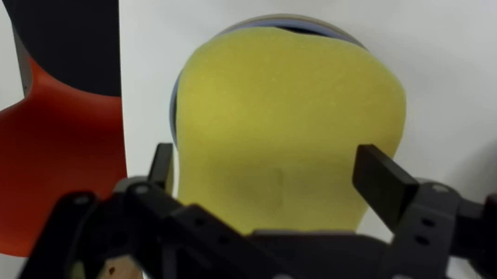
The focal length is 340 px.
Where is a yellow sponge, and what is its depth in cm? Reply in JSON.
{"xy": [290, 97], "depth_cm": 17.5}
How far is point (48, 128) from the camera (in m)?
0.718
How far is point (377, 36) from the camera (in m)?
0.275
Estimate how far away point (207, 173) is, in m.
0.196
